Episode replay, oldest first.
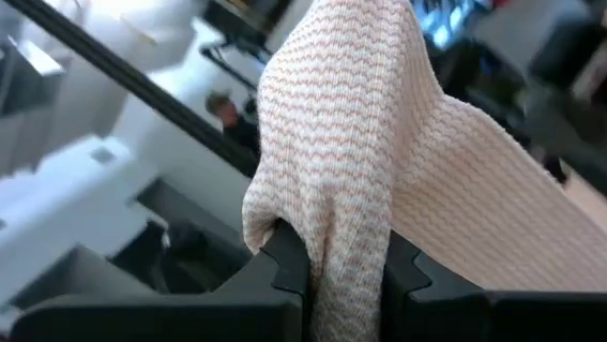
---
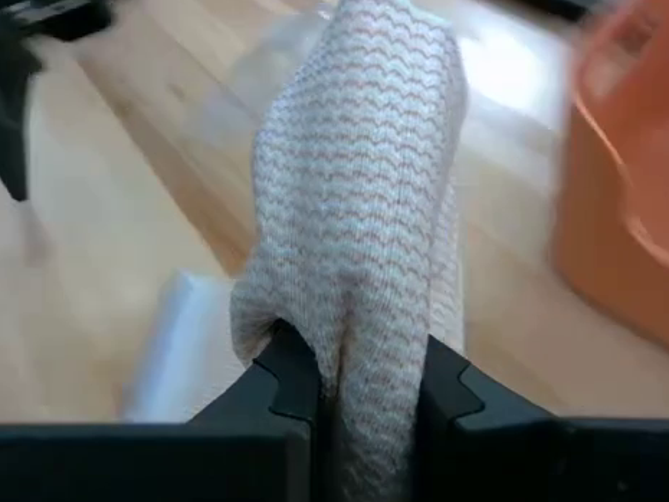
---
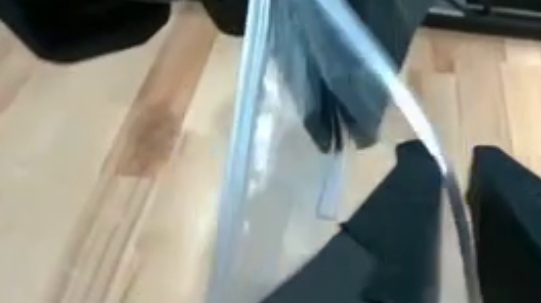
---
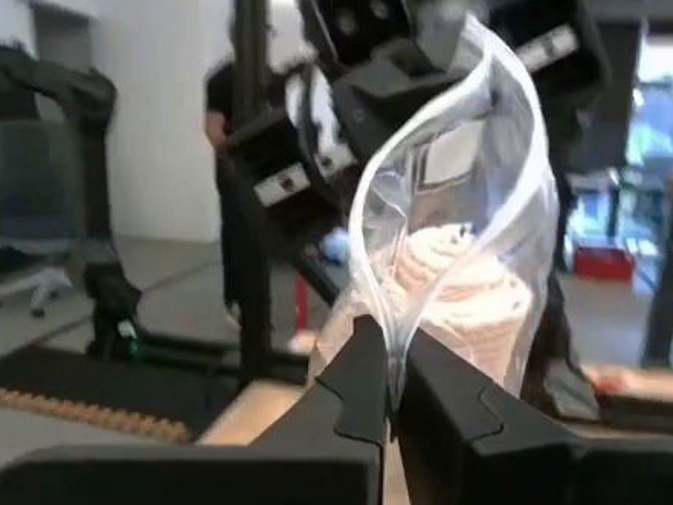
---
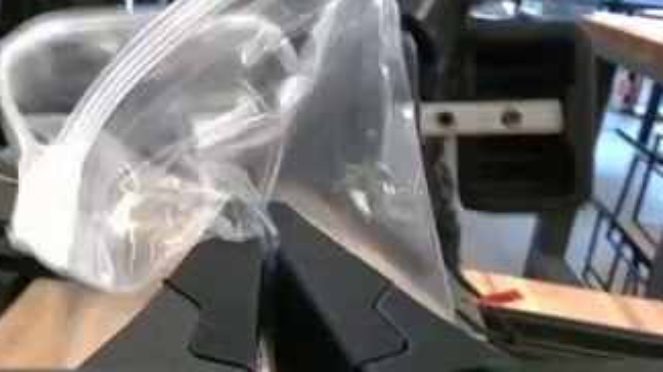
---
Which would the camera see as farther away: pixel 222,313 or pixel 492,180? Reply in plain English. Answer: Out of pixel 222,313 and pixel 492,180, the one further from the camera is pixel 492,180.
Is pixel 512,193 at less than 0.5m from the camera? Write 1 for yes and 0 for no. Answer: 1
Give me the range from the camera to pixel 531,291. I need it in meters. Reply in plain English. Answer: The distance between the camera and pixel 531,291 comes out to 0.81m.
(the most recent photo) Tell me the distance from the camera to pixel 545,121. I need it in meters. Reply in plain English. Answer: The distance from the camera to pixel 545,121 is 0.22m.
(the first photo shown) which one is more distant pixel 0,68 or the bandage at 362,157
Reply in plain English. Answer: In terms of distance to the camera, between pixel 0,68 and the bandage at 362,157 the larger belongs to pixel 0,68.
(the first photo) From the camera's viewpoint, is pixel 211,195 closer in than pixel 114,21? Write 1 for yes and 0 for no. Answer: 0
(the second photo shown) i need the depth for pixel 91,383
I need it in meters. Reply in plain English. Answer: From where the picture was taken, pixel 91,383 is about 0.27m away.
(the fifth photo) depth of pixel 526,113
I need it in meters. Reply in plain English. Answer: Pixel 526,113 has a depth from the camera of 0.22m.
